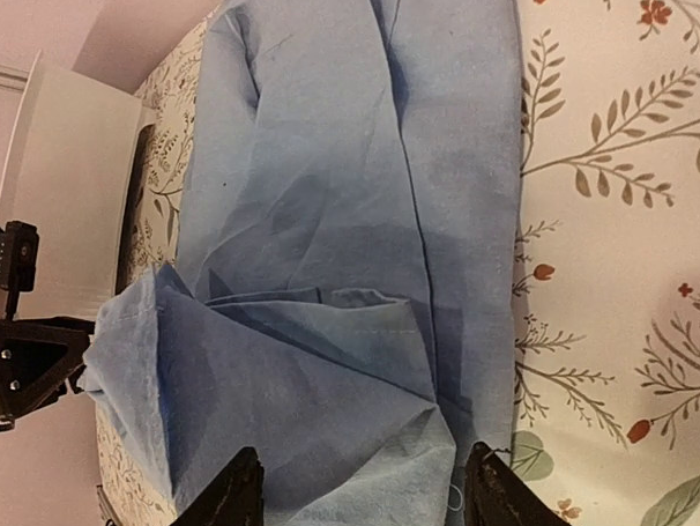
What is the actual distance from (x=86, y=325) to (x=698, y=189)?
380 millimetres

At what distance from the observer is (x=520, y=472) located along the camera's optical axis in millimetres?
114

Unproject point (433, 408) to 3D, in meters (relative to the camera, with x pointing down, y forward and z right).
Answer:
(0.050, 0.127, 0.029)

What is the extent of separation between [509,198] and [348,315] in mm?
74

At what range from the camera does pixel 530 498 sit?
0.063 meters

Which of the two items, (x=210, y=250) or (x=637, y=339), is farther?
(x=210, y=250)

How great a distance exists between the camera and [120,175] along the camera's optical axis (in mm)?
394

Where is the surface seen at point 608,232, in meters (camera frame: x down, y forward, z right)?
(-0.009, 0.105, 0.081)

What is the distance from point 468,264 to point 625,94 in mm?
81

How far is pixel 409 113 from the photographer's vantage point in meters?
0.143

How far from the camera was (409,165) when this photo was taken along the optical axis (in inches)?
5.63

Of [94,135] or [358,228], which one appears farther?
[94,135]

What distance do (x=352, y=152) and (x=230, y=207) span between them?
106 millimetres

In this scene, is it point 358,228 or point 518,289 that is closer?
point 518,289

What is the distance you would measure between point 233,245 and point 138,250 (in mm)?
254

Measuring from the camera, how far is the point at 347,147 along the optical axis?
163 mm

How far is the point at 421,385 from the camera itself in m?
0.131

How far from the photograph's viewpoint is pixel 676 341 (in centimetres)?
8.6

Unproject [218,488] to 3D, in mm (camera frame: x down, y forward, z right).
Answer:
(48, 71, -28)

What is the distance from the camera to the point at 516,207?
0.124m

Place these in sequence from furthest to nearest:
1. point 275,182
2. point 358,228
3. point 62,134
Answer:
point 62,134 > point 275,182 > point 358,228

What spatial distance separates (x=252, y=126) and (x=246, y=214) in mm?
52

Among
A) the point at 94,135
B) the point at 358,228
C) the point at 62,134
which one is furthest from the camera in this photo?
the point at 94,135
